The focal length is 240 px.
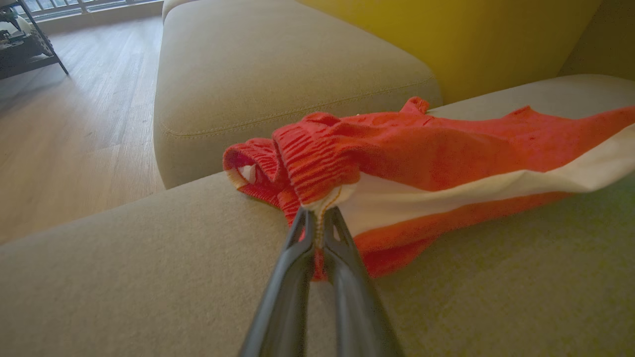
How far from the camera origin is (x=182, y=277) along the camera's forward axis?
0.156 m

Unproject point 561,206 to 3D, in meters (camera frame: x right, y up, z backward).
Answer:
(0.188, -0.013, -0.179)

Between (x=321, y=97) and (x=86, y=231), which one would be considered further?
(x=321, y=97)

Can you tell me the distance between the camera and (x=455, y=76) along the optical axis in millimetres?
511

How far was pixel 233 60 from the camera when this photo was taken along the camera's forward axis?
0.479 meters

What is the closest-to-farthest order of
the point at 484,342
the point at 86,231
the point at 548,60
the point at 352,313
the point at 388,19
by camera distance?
the point at 352,313 → the point at 484,342 → the point at 86,231 → the point at 548,60 → the point at 388,19

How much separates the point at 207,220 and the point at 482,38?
57.0cm

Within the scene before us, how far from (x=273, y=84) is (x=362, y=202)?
0.362 metres

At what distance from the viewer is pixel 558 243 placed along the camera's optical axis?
157mm

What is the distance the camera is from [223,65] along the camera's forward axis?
1.519 ft

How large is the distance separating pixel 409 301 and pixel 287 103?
348mm

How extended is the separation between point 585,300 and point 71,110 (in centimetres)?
176.5

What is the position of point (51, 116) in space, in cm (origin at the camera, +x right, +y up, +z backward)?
(-129.8, 35.3, -110.9)

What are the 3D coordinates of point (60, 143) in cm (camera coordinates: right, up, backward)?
(-106.7, 18.8, -95.1)

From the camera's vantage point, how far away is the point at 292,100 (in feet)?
1.316

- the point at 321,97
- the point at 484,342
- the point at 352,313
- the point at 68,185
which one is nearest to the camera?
the point at 352,313

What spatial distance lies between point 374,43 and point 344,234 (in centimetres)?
61.1

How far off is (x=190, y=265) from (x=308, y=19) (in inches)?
31.82

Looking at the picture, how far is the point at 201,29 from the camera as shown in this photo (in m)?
0.671

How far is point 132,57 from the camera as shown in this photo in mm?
1660

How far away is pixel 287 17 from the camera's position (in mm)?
746

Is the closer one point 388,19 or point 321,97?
point 321,97

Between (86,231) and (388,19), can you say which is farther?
(388,19)
